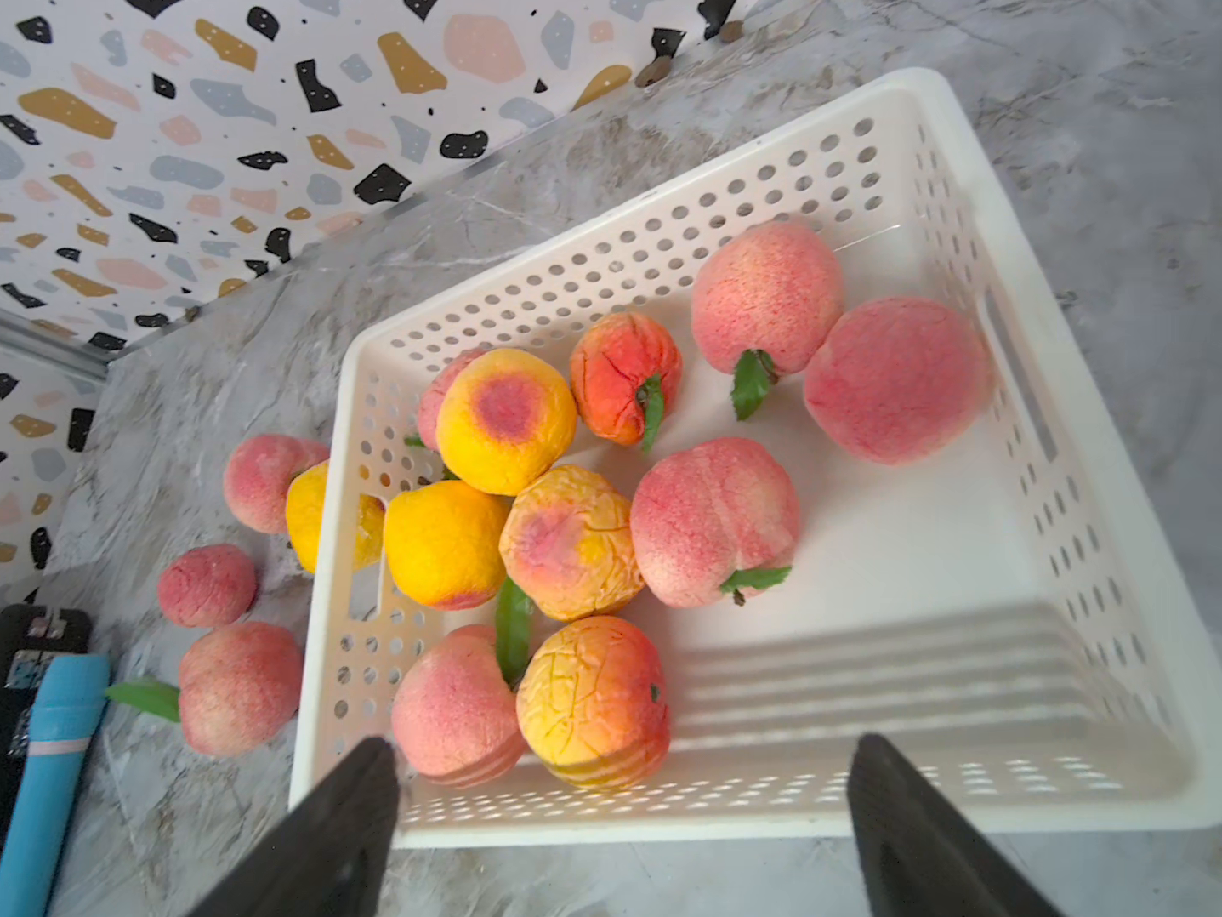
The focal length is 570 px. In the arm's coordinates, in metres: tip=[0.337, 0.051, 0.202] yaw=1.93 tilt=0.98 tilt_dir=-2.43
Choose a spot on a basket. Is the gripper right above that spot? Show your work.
Basket: pixel (791, 817)
Going straight down, the gripper lands at: (825, 741)
Offset right in the picture ≈ 0.000 m
Offset up in the picture ≈ -0.018 m
Picture right, in the arm's axes = (cos(yaw), sin(yaw)) = (cos(1.93), sin(1.93)) = (-0.352, 0.936)
Picture up, in the arm's axes = (-sin(yaw), cos(yaw)) = (-0.936, -0.352)
Move = offset right × picture right + offset up × picture up = 0.000 × (-0.352, 0.936) + (-0.018) × (-0.936, -0.352) = (0.017, 0.006) m
Target = tip + move = (0.337, 0.051) + (0.017, 0.006) = (0.354, 0.057) m
Distance to move = √(0.017² + 0.006²) = 0.018 m
Lined up (within 0.02 m)? 0.018 < 0.02, so yes
